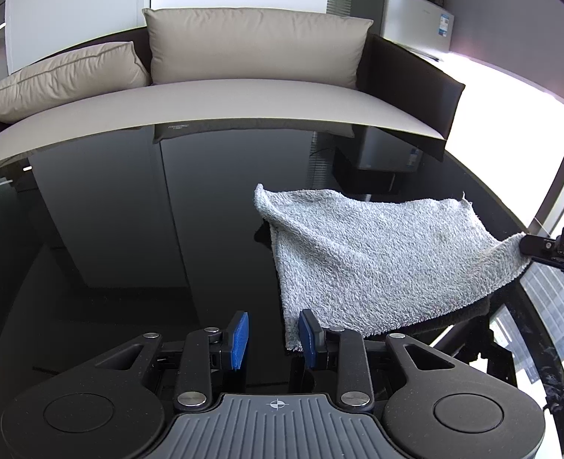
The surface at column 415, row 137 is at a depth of 20 inches.
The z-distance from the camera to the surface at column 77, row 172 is 13 inches.
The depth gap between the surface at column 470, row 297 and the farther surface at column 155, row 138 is 9 inches.
